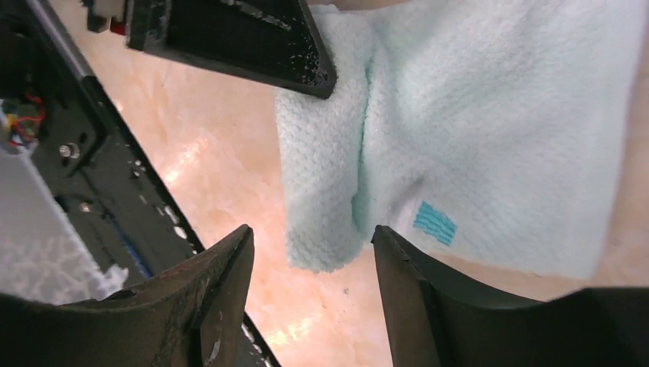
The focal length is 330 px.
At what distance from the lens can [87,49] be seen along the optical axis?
255mm

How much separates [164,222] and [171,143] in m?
0.07

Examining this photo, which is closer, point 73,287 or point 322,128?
point 322,128

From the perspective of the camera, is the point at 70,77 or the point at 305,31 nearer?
the point at 305,31

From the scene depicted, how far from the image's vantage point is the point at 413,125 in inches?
6.25

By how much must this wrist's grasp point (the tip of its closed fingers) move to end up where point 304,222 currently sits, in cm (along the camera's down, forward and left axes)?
(-0.2, 1.5, 0.6)

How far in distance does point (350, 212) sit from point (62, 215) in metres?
0.29

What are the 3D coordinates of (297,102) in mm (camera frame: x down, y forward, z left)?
(-39, 156, 13)

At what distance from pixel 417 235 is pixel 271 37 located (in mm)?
116

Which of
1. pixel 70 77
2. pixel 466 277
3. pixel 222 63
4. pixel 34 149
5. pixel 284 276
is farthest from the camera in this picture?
pixel 34 149

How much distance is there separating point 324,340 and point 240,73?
0.602ft

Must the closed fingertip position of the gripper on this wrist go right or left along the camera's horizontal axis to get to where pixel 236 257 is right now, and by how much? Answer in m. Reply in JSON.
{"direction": "left", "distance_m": 0.027}

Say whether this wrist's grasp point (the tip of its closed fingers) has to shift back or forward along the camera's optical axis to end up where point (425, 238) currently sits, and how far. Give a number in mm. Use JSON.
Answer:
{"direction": "forward", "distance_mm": 20}

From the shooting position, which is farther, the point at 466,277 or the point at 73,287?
the point at 73,287

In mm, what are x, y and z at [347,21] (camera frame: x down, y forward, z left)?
(-74, 148, -10)

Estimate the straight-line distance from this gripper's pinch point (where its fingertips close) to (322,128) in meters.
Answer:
0.05

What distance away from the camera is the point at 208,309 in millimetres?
86

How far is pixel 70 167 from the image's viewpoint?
279mm

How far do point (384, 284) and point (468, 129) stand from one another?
3.19 inches

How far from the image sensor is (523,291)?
170 millimetres

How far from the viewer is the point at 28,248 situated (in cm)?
33.9

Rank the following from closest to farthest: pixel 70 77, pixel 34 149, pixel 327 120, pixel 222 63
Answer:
pixel 222 63, pixel 327 120, pixel 70 77, pixel 34 149

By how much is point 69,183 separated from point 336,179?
10.53 inches

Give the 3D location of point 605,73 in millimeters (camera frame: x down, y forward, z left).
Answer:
(-45, 130, -112)

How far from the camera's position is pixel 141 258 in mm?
279

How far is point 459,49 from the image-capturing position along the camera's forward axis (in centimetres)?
14.0

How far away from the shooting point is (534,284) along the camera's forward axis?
0.547 ft
